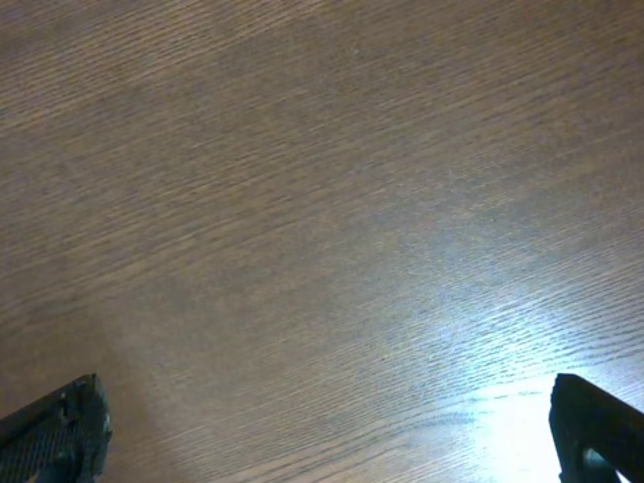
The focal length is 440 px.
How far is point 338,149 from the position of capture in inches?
10.07

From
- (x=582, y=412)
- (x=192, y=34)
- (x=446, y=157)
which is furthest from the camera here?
(x=446, y=157)

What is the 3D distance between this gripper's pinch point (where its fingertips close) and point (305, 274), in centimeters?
17.2

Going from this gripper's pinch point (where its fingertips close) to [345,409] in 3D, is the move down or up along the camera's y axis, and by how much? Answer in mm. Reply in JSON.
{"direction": "down", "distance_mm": 75}

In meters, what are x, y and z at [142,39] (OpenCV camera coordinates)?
(-0.098, -0.111, 0.236)

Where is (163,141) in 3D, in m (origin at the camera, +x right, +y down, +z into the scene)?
(-0.090, -0.057, 0.246)

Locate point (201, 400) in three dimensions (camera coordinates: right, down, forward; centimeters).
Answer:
(-7.6, 10.0, 27.3)

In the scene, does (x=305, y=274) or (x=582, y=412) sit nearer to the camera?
(x=582, y=412)

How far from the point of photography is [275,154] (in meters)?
0.253

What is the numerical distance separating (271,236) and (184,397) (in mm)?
116

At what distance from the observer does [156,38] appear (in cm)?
23.7

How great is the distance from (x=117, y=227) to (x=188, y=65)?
0.332ft

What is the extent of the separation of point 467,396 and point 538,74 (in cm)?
20.8

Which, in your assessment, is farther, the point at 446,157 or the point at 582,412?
the point at 446,157

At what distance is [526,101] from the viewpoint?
0.857 feet

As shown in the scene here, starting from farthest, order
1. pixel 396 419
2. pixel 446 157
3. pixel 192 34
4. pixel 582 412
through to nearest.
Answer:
1. pixel 396 419
2. pixel 446 157
3. pixel 192 34
4. pixel 582 412

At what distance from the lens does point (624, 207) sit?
278 mm

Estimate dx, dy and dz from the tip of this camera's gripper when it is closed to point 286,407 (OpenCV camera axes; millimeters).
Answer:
(-22, 72, 184)

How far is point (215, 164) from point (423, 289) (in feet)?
0.484

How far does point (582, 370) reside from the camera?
295 mm

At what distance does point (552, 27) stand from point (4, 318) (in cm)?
36.7

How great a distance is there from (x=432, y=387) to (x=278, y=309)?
4.51 inches

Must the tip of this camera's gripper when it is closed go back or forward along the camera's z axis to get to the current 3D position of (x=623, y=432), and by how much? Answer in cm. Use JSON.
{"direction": "back", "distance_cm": 2.7}

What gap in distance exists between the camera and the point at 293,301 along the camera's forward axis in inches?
10.56

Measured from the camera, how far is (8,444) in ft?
0.231

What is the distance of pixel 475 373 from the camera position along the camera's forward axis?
0.944 feet
